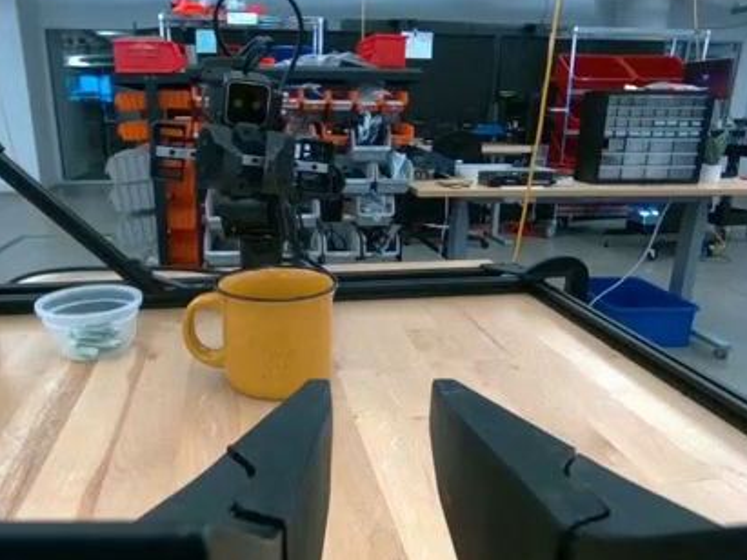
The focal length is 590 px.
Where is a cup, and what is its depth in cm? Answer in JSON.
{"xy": [271, 304], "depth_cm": 47.7}
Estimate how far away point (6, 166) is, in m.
0.67
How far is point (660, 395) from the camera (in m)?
0.52
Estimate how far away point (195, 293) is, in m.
0.75
